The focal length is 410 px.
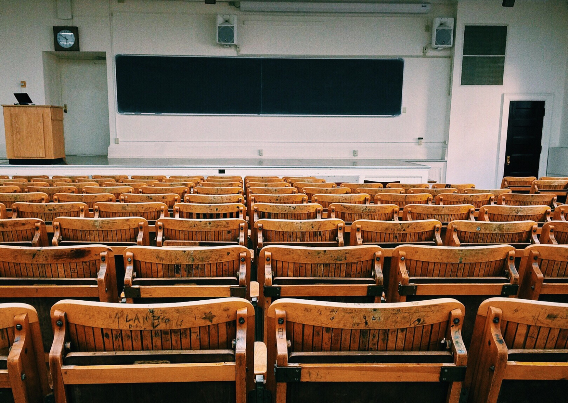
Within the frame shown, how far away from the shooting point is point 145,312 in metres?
1.14

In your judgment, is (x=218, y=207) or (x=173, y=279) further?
(x=218, y=207)

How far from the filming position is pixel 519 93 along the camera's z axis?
9.55m

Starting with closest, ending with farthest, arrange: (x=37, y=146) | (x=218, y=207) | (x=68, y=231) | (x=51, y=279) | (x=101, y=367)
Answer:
(x=101, y=367) < (x=51, y=279) < (x=68, y=231) < (x=218, y=207) < (x=37, y=146)

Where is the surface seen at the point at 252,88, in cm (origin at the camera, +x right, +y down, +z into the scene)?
(-75, -268, 965)

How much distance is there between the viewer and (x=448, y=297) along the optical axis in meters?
1.90

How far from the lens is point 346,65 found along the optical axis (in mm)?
9711

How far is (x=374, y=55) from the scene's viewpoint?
31.6ft

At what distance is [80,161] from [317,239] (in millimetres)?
7948

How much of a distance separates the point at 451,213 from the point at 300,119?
7.00 metres

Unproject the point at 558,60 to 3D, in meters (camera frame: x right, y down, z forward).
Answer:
(6.42, -3.29, 9.54)

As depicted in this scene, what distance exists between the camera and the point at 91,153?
1033 centimetres

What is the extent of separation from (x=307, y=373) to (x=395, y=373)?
25 cm

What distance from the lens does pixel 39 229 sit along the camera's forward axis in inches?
98.0

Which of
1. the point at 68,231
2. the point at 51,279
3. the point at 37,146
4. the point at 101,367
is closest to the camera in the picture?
the point at 101,367

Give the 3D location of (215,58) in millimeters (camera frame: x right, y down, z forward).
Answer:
(-1602, -3336, 9500)

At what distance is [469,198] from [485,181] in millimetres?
6734

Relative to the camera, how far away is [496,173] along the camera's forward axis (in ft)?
32.2

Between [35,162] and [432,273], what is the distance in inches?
320

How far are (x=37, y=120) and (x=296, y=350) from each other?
8.08 metres

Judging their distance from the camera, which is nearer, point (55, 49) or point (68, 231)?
point (68, 231)

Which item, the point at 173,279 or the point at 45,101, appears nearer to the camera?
the point at 173,279

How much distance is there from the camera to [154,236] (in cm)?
294
